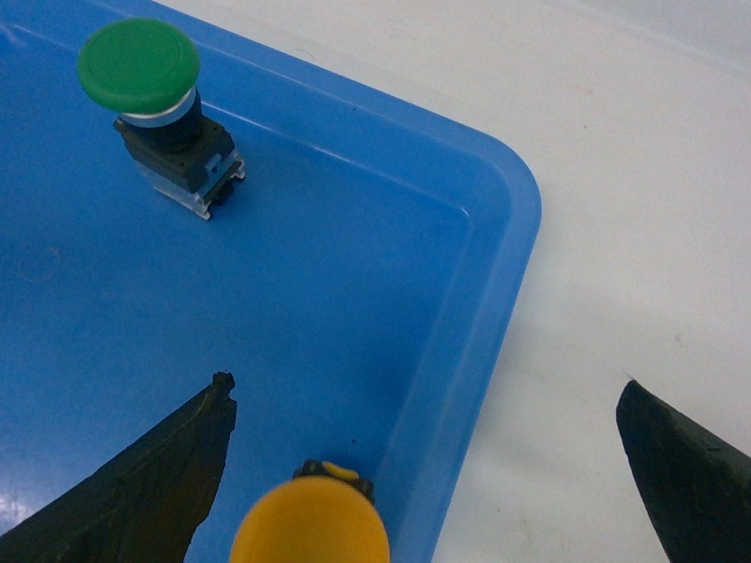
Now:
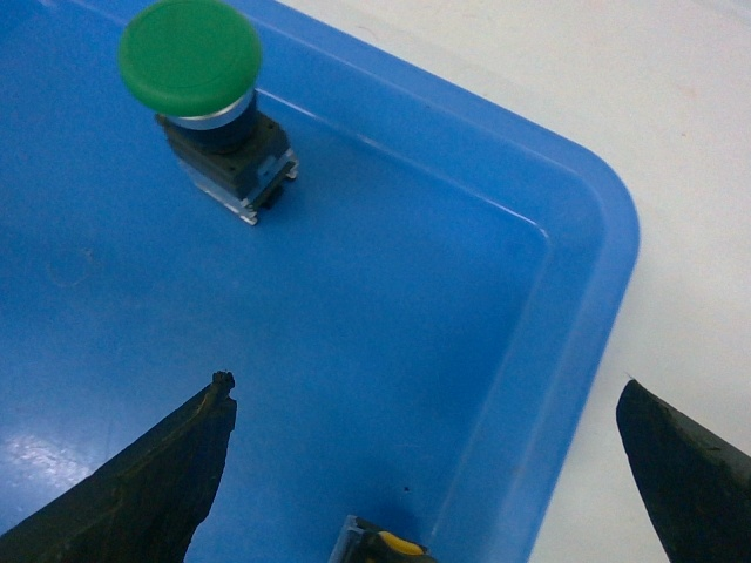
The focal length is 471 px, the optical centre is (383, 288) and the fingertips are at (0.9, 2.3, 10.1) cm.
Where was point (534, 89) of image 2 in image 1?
[454, 95]
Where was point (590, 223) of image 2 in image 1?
[500, 200]
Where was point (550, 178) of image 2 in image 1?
[465, 164]
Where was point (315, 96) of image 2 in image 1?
[259, 108]
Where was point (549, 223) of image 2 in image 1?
[468, 203]
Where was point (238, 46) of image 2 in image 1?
[179, 54]
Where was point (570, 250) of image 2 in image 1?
[486, 224]
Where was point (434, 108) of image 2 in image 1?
[360, 110]
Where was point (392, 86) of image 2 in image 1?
[323, 93]
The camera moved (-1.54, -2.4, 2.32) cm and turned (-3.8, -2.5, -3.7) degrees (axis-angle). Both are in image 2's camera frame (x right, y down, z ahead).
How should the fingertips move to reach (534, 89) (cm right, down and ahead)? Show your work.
In image 1: (454, 95)
Lens distortion: small
Corrected for the turn = (454, 95) rotated by (3.8, 2.5, 3.7) degrees = (491, 62)
Shift in x = 491 - 534 = -43 px
Pixels from centre = 491 - 383 = 108 px
Depth = (focal length * move right - pixels from centre * move ahead) / shift = (471 * (-1.54) - 108 * 2.32) / (-43) = (-725.34 - 250.56) / (-43) = -975.9 / (-43) = 22.7 cm
Right of the camera = (x - centre x) * depth / focal length = (534 - 383) * 22.7 / 471 = 7.3 cm
Down from the camera = (y - centre y) * depth / focal length = (89 - 288) * 22.7 / 471 = -9.6 cm
From the fingertips = (right, down, depth) - fingertips = (7.3, -9.6, 22.7) - (0.9, 2.3, 10.1) = (6.4, -11.9, 12.6) cm
Between the fingers? no
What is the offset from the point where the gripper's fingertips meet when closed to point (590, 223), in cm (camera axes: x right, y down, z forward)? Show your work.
In image 1: (500, 200)
Lens distortion: small
Corrected for the turn = (500, 200) rotated by (3.8, 2.5, 3.7) degrees = (531, 175)
Shift in x = 531 - 590 = -59 px
Pixels from centre = 531 - 383 = 148 px
Depth = (focal length * move right - pixels from centre * move ahead) / shift = (471 * (-1.54) - 148 * 2.32) / (-59) = (-725.34 - 343.36) / (-59) = -1068.7 / (-59) = 18.1 cm
Right of the camera = (x - centre x) * depth / focal length = (590 - 383) * 18.1 / 471 = 8.0 cm
Down from the camera = (y - centre y) * depth / focal length = (223 - 288) * 18.1 / 471 = -2.5 cm
From the fingertips = (right, down, depth) - fingertips = (8.0, -2.5, 18.1) - (0.9, 2.3, 10.1) = (7.1, -4.8, 8.0) cm
Between the fingers? no
